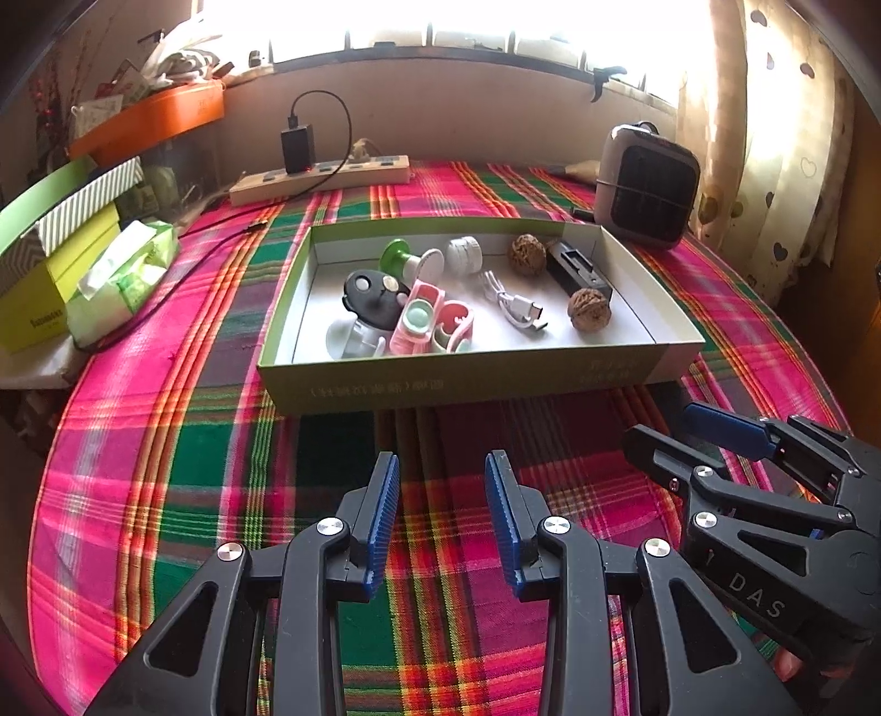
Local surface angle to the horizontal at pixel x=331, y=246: 84°
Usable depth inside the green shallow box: 1.3 inches
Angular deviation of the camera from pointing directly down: 44°
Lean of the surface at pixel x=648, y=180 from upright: 7°
